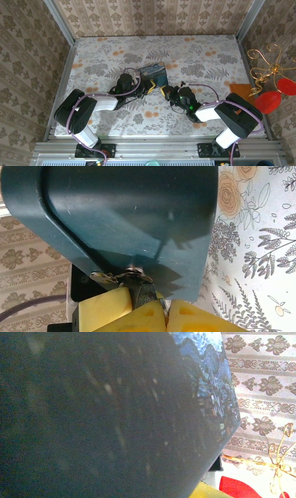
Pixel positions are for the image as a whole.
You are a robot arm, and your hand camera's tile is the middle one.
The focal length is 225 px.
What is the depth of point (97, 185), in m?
0.07
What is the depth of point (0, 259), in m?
0.71
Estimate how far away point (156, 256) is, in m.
0.11
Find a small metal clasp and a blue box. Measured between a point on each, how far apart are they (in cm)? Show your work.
Small metal clasp: pixel (118, 276), depth: about 13.4 cm
Blue box: pixel (133, 177), depth: about 7.4 cm
Gap in the image plane: about 4.8 cm
Depth gap = 13.4 - 7.4 = 6.0 cm
Distance = sqrt(gap in the image plane^2 + depth gap^2) = sqrt(4.8^2 + 6.0^2) = 7.7 cm
